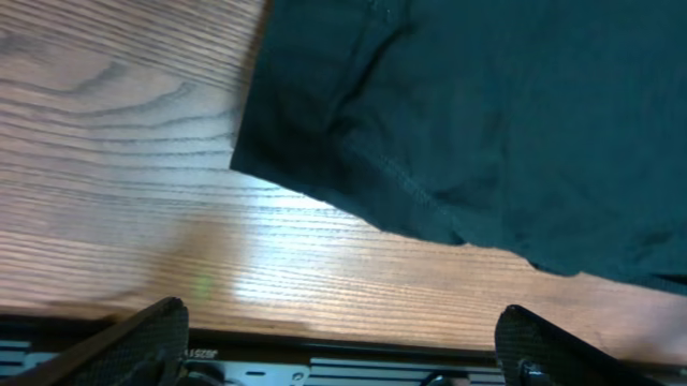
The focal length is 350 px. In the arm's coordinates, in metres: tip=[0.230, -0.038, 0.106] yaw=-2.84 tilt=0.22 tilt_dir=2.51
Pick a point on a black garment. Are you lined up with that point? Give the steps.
Black garment: at (473, 118)
Where the gripper would land: (318, 145)
Error right in the image ≈ 0.084 m
Error up in the image ≈ 0.006 m
Image right, in the arm's axes = (cos(yaw), sin(yaw)) = (cos(-2.84), sin(-2.84)) = (-0.955, -0.297)
Image up, in the arm's axes = (-sin(yaw), cos(yaw)) = (0.297, -0.955)
Move = error right · image right + error up · image up = 0.084 · (-0.955, -0.297) + 0.006 · (0.297, -0.955) = (-0.078, -0.031) m
New position = tip + move = (0.230, -0.038) + (-0.078, -0.031) = (0.152, -0.069) m
Length of the move = √((-0.078)² + (-0.031)²) = 0.084 m
Lined up (within 0.02 m)? 0.084 ≥ 0.02, so no
